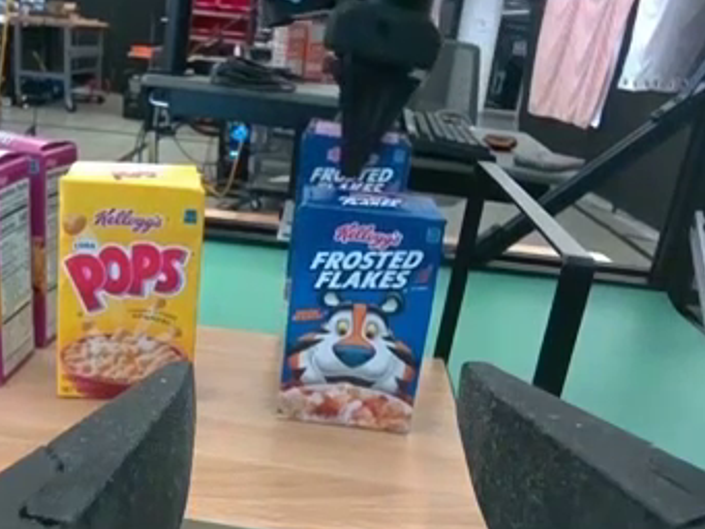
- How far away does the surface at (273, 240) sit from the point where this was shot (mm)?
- 744 millimetres
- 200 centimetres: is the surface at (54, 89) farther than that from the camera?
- yes
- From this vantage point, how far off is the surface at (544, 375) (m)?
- 0.243 metres
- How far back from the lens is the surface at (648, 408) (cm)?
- 51.5 centimetres
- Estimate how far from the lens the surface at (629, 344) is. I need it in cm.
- 61.5 centimetres
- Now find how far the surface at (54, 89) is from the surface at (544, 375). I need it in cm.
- 368.1 centimetres
